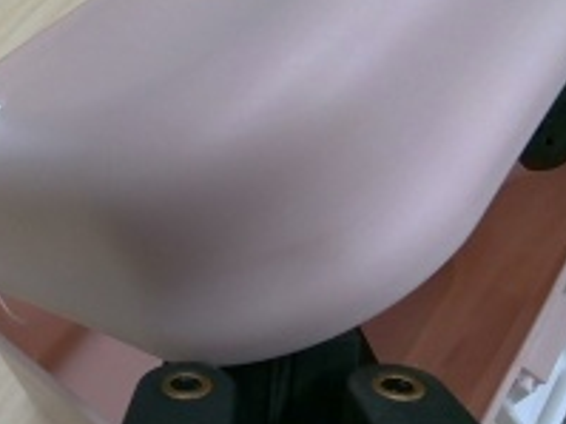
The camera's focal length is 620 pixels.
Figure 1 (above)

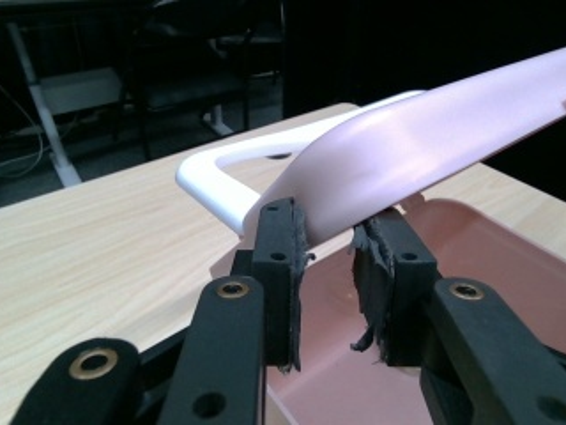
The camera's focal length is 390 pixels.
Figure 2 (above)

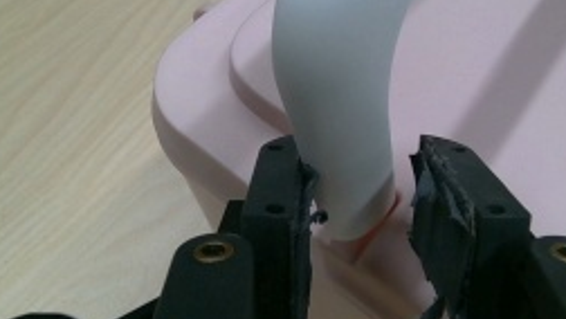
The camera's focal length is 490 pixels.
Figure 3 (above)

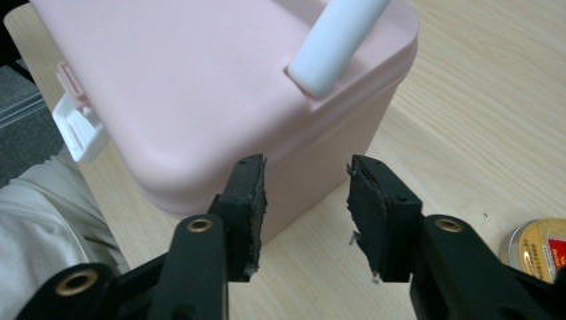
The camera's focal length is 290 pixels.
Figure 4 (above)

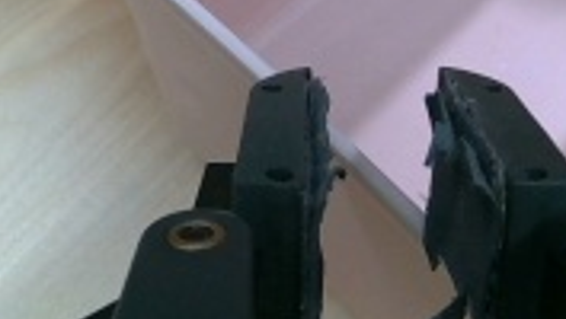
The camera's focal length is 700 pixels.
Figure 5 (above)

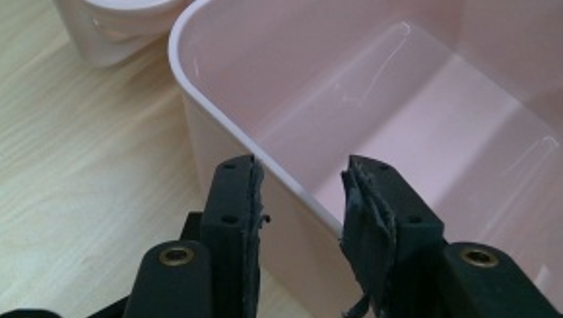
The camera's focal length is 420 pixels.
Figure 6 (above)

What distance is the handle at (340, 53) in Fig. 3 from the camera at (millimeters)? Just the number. 73
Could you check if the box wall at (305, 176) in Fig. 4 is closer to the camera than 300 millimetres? Yes
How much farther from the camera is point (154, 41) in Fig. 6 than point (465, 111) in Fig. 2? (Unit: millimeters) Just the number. 185
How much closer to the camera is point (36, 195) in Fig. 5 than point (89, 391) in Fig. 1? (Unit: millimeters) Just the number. 44
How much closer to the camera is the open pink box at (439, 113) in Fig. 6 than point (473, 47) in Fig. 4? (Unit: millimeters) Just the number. 46
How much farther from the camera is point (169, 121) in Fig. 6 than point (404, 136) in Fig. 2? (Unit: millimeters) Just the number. 169
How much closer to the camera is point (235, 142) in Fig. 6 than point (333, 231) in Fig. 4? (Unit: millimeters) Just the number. 125
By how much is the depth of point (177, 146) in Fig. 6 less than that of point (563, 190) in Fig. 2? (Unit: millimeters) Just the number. 705
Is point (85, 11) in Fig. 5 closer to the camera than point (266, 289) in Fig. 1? No
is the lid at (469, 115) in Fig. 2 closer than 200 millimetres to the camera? Yes
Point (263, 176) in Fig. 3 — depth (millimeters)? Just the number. 88
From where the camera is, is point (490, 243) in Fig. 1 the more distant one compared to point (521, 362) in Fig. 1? Yes
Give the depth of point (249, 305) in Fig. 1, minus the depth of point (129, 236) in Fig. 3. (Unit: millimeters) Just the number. -190
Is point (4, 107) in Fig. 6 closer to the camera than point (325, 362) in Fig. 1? No
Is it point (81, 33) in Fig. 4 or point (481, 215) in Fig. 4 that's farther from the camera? point (481, 215) in Fig. 4
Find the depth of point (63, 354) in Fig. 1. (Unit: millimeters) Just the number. 283
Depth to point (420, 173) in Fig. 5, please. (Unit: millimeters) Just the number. 237
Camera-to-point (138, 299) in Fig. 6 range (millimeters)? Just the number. 59
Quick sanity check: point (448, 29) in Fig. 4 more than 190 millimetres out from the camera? Yes
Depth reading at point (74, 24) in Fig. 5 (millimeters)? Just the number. 253
